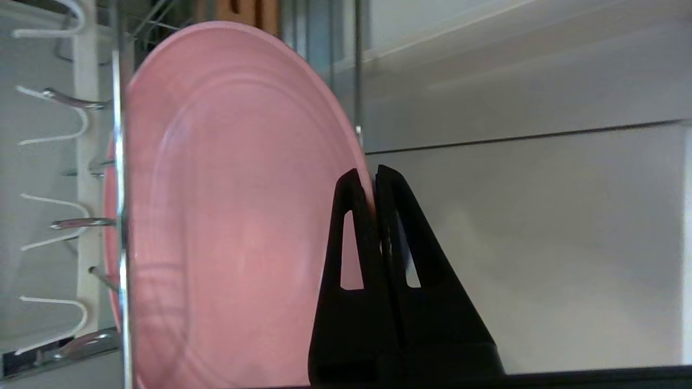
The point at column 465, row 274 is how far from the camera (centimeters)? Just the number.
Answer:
35.6
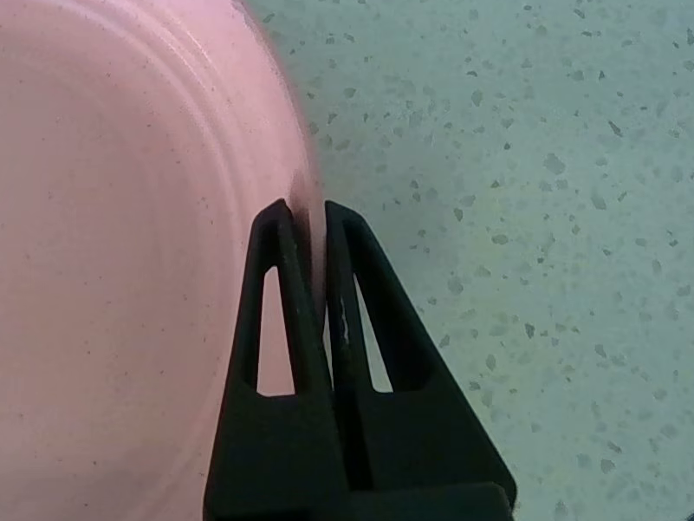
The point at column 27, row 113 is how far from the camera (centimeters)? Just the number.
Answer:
14.2
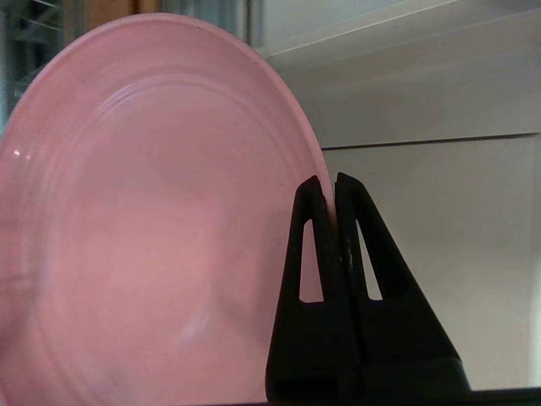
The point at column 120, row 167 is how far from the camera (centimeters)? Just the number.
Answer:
20.8
